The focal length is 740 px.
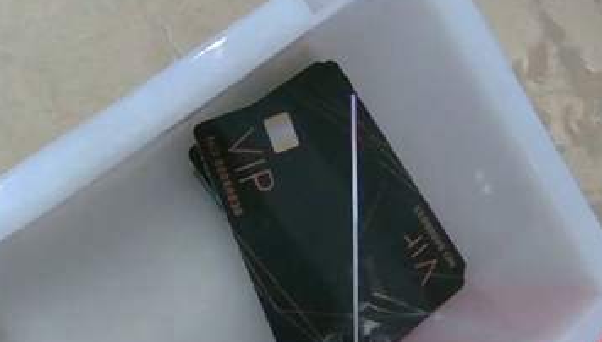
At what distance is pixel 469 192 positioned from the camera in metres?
0.219

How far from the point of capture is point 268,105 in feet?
0.763

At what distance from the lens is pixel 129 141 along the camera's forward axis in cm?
15.5

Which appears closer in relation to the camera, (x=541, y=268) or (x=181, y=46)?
(x=541, y=268)

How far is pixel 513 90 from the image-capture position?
18.5cm

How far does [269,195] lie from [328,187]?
2.0 centimetres

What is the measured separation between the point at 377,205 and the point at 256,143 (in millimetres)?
45

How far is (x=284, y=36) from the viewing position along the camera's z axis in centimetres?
16.7

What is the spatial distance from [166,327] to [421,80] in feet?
0.353

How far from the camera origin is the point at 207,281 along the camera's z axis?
0.765 ft

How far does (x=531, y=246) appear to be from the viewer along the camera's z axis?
0.676ft

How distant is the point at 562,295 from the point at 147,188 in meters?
0.128

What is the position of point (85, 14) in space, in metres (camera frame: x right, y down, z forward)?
(-0.063, -0.045, 0.232)

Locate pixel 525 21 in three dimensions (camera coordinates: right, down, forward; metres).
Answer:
(0.085, -0.056, 0.281)

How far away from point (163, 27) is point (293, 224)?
0.072 m

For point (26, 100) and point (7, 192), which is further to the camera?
point (26, 100)

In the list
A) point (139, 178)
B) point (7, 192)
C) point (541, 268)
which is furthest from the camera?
point (139, 178)

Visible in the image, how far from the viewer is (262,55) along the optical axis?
16.6cm

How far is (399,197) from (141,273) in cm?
8.6

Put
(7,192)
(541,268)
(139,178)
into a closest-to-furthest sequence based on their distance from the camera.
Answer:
1. (7,192)
2. (541,268)
3. (139,178)

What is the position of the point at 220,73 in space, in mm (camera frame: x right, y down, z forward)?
(-17, -20, 162)

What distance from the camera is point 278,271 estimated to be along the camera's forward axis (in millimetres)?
228
